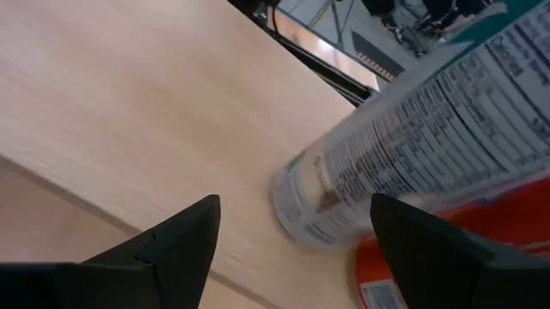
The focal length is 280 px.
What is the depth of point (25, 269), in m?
0.035
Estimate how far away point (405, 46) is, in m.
3.586
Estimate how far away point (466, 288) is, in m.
0.062
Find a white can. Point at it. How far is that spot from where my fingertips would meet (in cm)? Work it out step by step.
Where the fingertips would meet: at (300, 202), depth ≈ 10.9 cm
White can: at (443, 142), depth ≈ 9.6 cm
Ahead = object depth - fingertip depth = 9.6 - 10.9 = -1.3 cm
Right of the fingertips ≈ 4.8 cm
Down from the fingertips ≈ -2.3 cm
Straight-line distance = sqrt(ahead^2 + right^2 + down^2) = sqrt((-1.3)^2 + 4.8^2 + (-2.3)^2) = 5.5 cm
